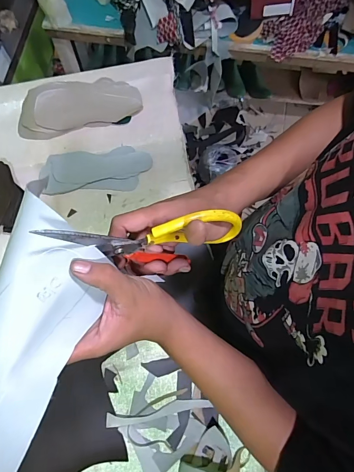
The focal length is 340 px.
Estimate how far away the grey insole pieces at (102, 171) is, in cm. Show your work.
Opposite edges: (39, 173), (151, 167)
Real size ≈ 27.8 cm
Size in pixels = √((151 − 39)² + (173 − 167)²) = 112 px
Depth = focal length × real size ÷ size in pixels = 340 × 27.8 ÷ 112 = 84.4 cm
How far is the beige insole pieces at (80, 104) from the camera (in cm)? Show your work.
Opposite edges: (18, 122), (140, 94)
Real size ≈ 32.5 cm
Size in pixels = √((140 − 18)² + (122 − 94)²) = 125 px
Depth = focal length × real size ÷ size in pixels = 340 × 32.5 ÷ 125 = 88.4 cm
